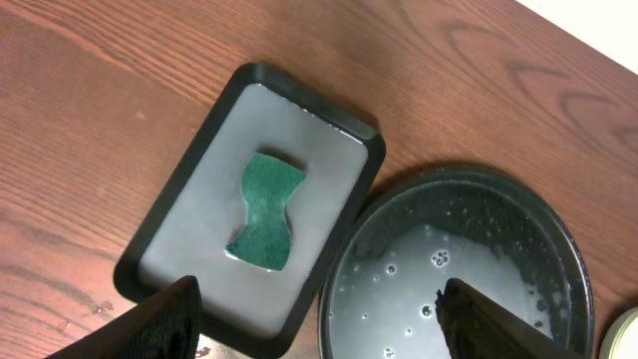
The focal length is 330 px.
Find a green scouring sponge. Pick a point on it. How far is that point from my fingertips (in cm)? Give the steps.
Where the fingertips would meet: pixel (317, 294), depth ≈ 9.5 cm
Green scouring sponge: pixel (271, 179), depth ≈ 34.8 cm
Ahead = object depth − fingertip depth = 34.8 − 9.5 = 25.3 cm
Right of the fingertips ≈ -5.2 cm
Down from the fingertips ≈ -3.5 cm
Total distance = √(ahead² + right² + down²) = √(25.3² + (-5.2)² + (-3.5)²) = 26.1 cm
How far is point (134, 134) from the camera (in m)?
0.357
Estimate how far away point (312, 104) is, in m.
0.377
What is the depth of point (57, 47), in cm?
35.1
